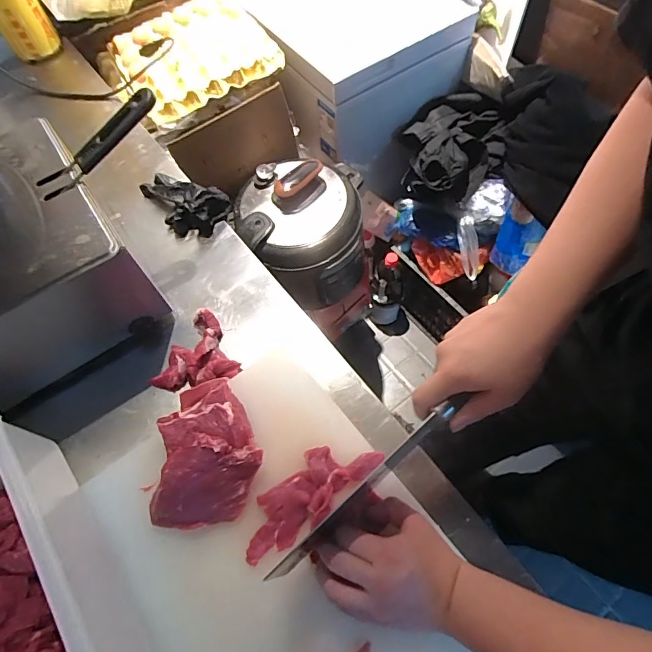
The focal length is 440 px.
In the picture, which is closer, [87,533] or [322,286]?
[87,533]

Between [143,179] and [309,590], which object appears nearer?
[309,590]

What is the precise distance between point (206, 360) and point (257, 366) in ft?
0.216

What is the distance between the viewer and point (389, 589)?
38.3 cm

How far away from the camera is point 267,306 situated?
612mm

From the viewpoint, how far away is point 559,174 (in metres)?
0.849

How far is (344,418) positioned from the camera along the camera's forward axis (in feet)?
1.733

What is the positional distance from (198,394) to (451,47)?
0.901m

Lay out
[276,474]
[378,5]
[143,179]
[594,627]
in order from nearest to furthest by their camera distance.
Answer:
[594,627]
[276,474]
[143,179]
[378,5]

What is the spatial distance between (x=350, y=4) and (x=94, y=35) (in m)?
0.826

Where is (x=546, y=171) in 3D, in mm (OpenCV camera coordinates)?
(438, -308, 868)

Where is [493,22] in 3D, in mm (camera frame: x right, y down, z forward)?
(358, -650, 933)

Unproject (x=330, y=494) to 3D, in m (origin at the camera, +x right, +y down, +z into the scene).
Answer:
(0.004, 0.181, 0.468)

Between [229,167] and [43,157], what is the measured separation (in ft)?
1.403

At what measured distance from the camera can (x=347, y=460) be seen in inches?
19.94

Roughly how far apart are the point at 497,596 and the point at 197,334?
45.4 cm

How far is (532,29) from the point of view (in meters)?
0.923

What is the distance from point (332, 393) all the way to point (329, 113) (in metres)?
0.645

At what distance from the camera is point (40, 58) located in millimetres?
874

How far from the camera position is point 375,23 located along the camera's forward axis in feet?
4.895

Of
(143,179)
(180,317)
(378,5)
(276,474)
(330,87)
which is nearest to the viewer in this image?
(276,474)

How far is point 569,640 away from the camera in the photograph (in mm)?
299

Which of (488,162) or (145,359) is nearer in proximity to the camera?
(145,359)
